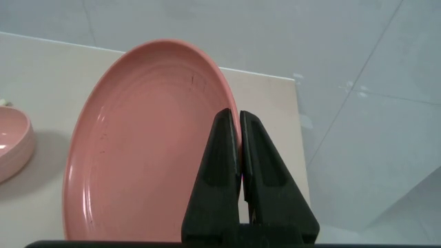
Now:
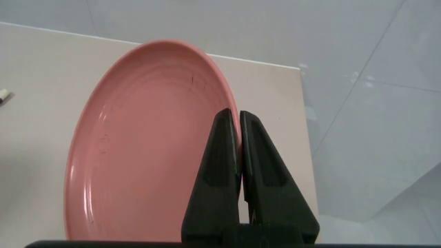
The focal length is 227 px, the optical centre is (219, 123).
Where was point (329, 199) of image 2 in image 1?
[325, 208]
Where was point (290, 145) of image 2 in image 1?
[285, 154]
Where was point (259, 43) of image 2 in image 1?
[255, 54]
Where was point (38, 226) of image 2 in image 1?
[32, 238]
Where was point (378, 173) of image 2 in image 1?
[374, 182]
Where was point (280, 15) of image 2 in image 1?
[275, 27]
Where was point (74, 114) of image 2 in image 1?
[71, 123]
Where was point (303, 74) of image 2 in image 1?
[298, 84]
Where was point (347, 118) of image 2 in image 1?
[342, 127]
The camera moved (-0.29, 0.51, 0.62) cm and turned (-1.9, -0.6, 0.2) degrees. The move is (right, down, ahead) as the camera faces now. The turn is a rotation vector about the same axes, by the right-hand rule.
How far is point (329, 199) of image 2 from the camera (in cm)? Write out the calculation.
In image 1: (325, 208)
Lens distortion: small
Without the rotation = (325, 208) rotated by (1.9, 0.6, -0.2) degrees = (327, 200)
Disparity in x = 327 − 329 = -2 px, too small to triangulate
Estimated depth ≈ 105.7 cm
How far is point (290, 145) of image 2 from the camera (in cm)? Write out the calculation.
In image 1: (285, 154)
Lens distortion: small
Without the rotation = (285, 154) rotated by (1.9, 0.6, -0.2) degrees = (287, 146)
Disparity in x = 287 − 290 = -3 px, too small to triangulate
Estimated depth ≈ 49.1 cm
